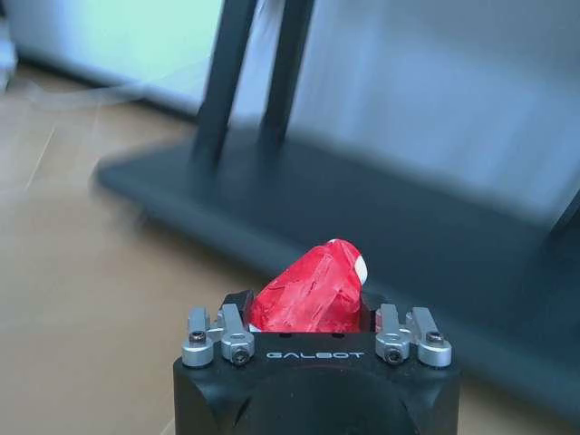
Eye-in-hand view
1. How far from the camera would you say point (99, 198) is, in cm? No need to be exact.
54 cm
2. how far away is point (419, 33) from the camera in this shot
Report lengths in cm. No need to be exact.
63 cm
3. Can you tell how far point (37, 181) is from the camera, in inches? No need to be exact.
21 in
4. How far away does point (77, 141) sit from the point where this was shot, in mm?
700 mm
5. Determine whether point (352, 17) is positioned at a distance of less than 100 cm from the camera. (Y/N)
Y
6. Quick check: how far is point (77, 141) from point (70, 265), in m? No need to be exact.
0.40 m
